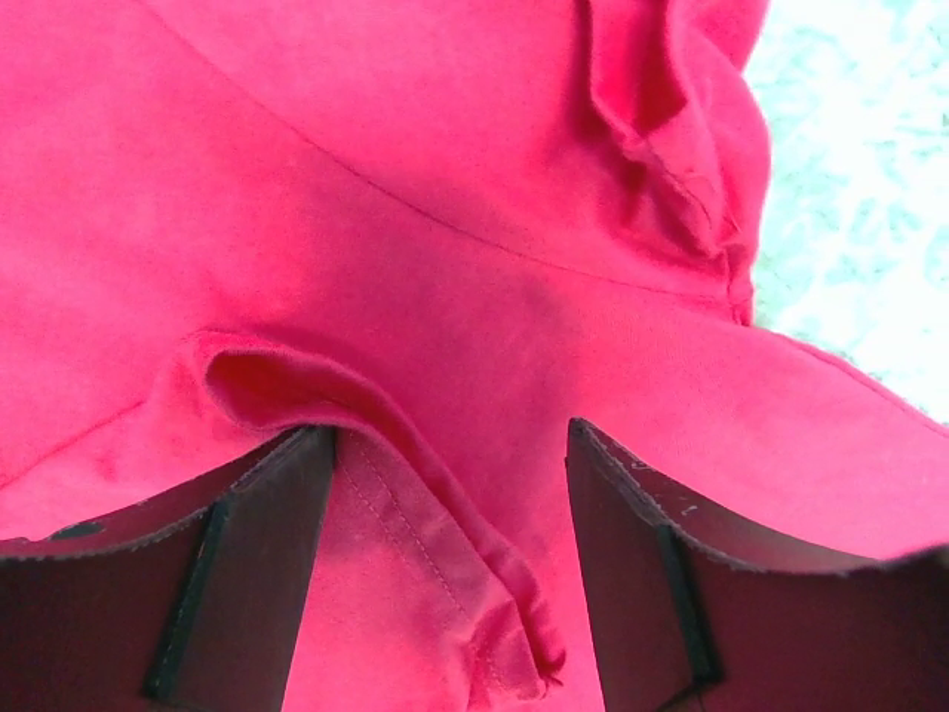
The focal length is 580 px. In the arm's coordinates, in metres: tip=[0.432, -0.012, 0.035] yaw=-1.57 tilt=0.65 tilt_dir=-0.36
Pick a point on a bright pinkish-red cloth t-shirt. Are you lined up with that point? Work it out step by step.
Bright pinkish-red cloth t-shirt: at (439, 229)
Spot straight below the gripper: (436, 405)
Offset right in the picture ≈ 0.001 m
Offset up in the picture ≈ 0.049 m
Picture right, in the arm's axes = (cos(yaw), sin(yaw)) = (cos(-1.57), sin(-1.57)) = (0.001, -1.000)
Picture up, in the arm's axes = (-sin(yaw), cos(yaw)) = (1.000, 0.001)
Move = offset right * picture right + offset up * picture up = 0.001 * (0.001, -1.000) + 0.049 * (1.000, 0.001) = (0.049, -0.001) m
Target = tip + move = (0.432, -0.012) + (0.049, -0.001) = (0.481, -0.013) m
Length of the move = sqrt(0.049^2 + (-0.001)^2) = 0.049 m
Lined up (within 0.02 m)? 0.049 >= 0.02, so no
